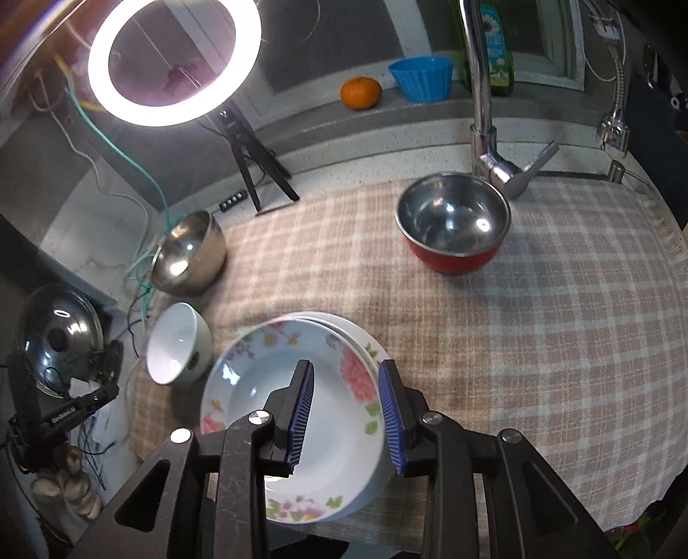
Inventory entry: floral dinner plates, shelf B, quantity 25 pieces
Need to know how much deeper the blue cup @ (421, 78) is than the spot @ (481, 108). [centimetres] Return JSON.
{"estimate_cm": 7.9}
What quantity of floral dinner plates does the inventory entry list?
25 pieces
Camera-to-pixel (307, 342) range? [centimetres] Return JSON.
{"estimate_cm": 22.5}
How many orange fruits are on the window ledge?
There is one orange fruit on the ledge.
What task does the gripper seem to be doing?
It seems to be handling or arranging dishes on a cloth-covered counter.
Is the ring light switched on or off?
Switched on.
Measure the white bowl @ (176, 344) to pixel (196, 261), straight line. [centimetres] Return JSON.
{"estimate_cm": 12.0}
